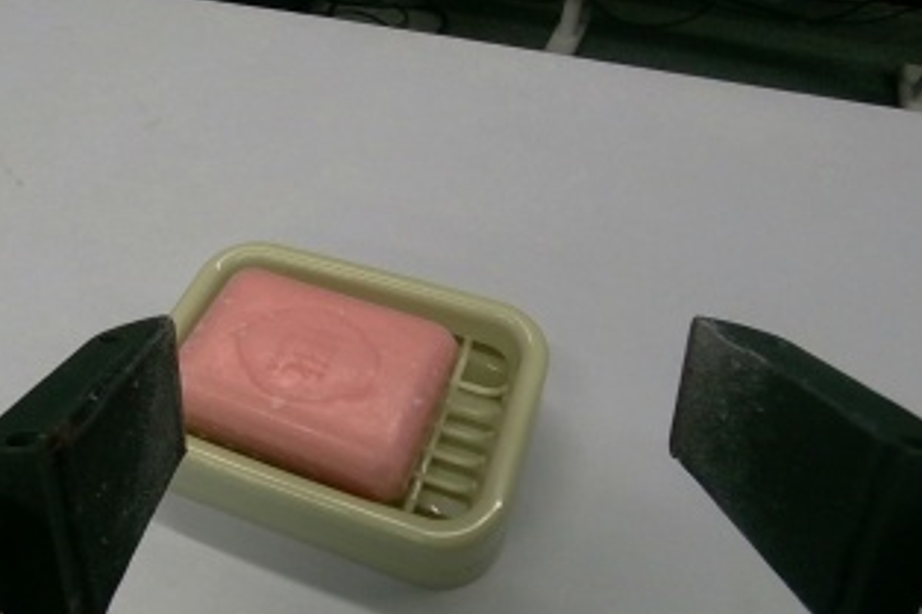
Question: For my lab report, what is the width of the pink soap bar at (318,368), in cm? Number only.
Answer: 5.3

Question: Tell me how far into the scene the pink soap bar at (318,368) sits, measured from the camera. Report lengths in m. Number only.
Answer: 0.183

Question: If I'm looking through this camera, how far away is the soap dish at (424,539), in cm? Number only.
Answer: 16.5

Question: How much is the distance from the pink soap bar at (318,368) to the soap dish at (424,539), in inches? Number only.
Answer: 2.2

